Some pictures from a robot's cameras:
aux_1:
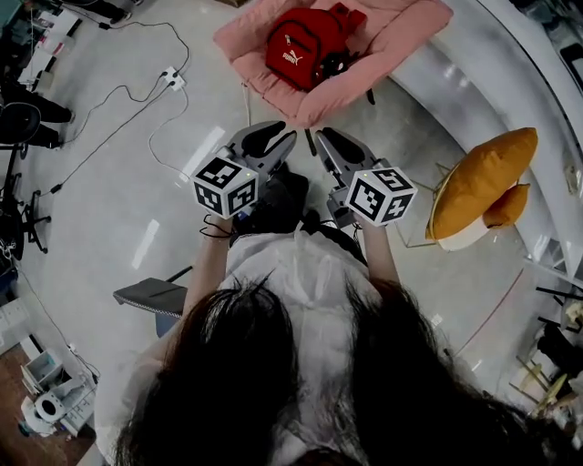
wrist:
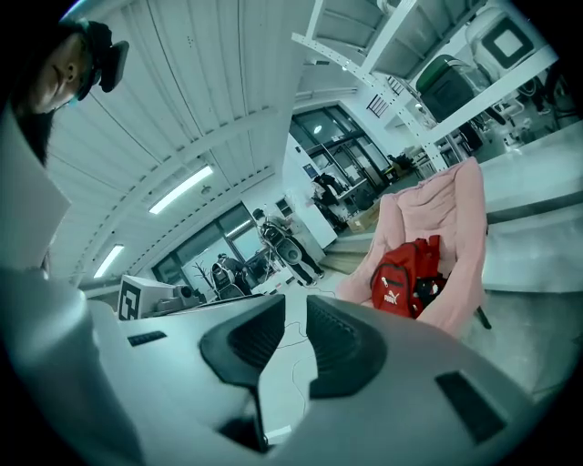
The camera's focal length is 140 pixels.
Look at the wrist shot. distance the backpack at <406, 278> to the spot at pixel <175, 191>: 258cm
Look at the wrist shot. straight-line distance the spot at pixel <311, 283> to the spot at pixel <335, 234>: 131cm
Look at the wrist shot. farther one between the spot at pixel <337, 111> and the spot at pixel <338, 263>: the spot at pixel <337, 111>
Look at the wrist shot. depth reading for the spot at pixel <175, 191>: 160cm
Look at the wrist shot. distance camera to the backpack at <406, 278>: 42cm
